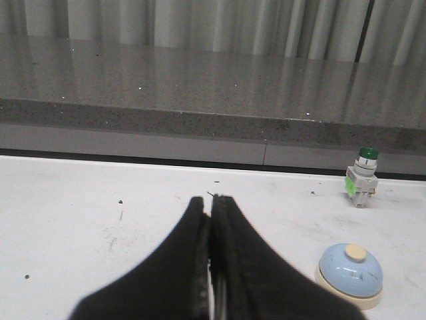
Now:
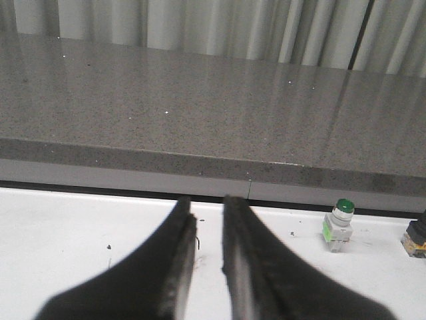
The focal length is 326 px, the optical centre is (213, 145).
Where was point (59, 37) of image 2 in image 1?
[68, 38]
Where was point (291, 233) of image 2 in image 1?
[312, 192]
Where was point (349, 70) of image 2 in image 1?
[356, 62]
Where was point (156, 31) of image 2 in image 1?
[163, 30]
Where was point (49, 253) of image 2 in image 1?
[57, 206]
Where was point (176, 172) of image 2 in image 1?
[188, 133]
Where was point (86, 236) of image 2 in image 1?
[96, 193]
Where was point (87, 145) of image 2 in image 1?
[97, 104]
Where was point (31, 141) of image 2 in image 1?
[40, 101]
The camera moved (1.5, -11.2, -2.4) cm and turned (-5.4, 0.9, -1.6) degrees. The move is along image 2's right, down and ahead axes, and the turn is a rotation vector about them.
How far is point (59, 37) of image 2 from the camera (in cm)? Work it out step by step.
Same point in image 1: (68, 38)
Lens distortion: small
Without the rotation = (68, 38) rotated by (5.4, -0.9, 1.6) degrees = (60, -2)
Shift in y = -2 - 37 = -39 px
Pixels from centre = -2 - 145 = -147 px
Depth = (focal length * move down - pixels from centre * move ahead) / shift = (326 * (-11.2) - (-147) * (-2.4)) / (-39) = (-3651.2 - 352.8) / (-39) = -4004 / (-39) = 102.7 cm
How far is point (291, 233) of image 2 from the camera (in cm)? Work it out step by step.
Same point in image 1: (312, 192)
Lens distortion: small
Without the rotation = (312, 192) rotated by (5.4, -0.9, 1.6) degrees = (305, 163)
Shift in y = 163 - 233 = -70 px
Pixels from centre = 163 - 145 = 18 px
Depth = (focal length * move down - pixels from centre * move ahead) / shift = (326 * (-11.2) - 18 * (-2.4)) / (-70) = (-3651.2 - (-43.2)) / (-70) = -3608 / (-70) = 51.5 cm
